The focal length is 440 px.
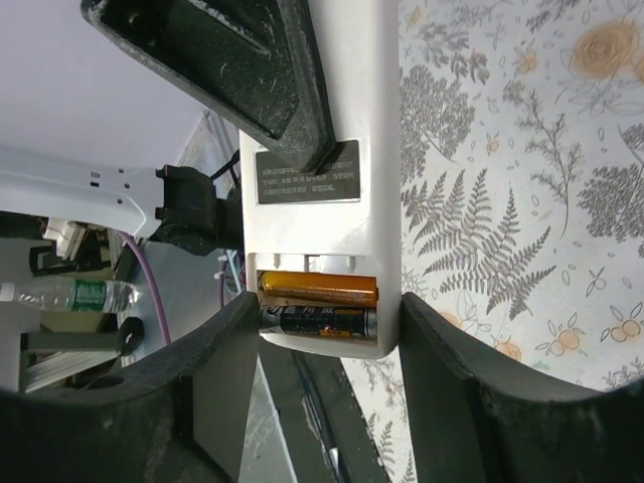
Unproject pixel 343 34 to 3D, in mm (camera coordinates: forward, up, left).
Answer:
(124, 59, -6)

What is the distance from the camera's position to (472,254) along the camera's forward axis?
0.344 metres

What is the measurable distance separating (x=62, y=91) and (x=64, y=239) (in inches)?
35.06

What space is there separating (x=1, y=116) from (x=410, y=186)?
627 mm

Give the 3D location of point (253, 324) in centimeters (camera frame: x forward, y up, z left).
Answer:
(11.0, -2.1, 1.7)

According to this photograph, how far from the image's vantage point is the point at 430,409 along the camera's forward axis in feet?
0.218

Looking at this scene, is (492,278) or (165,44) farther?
(492,278)

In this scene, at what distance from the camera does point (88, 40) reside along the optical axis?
62.1cm

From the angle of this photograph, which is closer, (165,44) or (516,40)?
(165,44)

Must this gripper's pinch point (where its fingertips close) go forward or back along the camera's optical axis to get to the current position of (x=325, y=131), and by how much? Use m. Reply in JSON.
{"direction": "back", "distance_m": 0.026}

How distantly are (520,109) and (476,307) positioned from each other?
0.157 meters

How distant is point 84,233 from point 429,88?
1.325m

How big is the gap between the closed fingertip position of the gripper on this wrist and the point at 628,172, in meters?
0.236

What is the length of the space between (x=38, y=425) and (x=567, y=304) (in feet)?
1.036

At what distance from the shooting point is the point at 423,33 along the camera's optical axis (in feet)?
1.373

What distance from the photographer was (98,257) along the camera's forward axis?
1.676 metres

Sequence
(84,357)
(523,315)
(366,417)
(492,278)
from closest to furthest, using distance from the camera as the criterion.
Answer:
(523,315), (492,278), (366,417), (84,357)

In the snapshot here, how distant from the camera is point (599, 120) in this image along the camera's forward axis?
0.288 meters

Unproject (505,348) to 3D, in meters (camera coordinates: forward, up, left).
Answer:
(0.314, -0.078, -0.135)

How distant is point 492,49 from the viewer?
1.174ft

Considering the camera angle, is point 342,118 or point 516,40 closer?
point 342,118

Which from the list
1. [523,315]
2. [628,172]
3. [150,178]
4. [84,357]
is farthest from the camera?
[84,357]

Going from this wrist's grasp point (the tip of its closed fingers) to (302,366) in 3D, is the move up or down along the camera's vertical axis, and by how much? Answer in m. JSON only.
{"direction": "down", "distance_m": 0.117}

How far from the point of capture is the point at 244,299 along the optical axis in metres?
0.129

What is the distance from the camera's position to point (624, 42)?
0.283 m

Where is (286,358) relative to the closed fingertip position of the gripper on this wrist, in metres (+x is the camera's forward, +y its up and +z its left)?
(0.346, -0.113, 0.043)

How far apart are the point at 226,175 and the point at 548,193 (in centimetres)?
46.7
